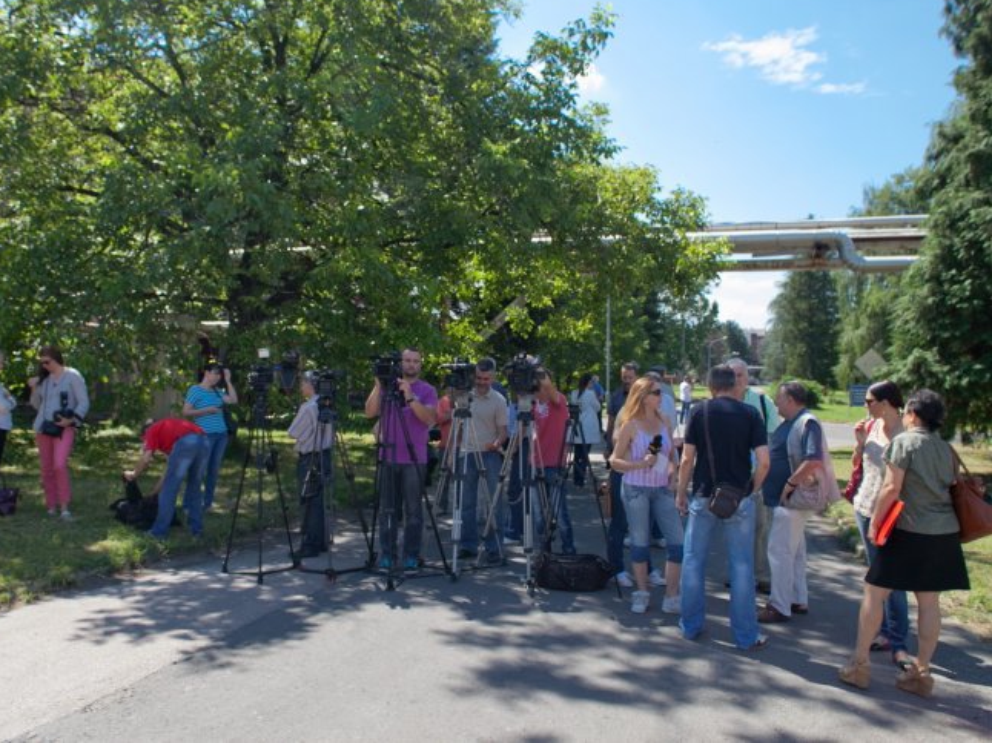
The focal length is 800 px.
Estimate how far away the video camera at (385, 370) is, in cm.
653.5
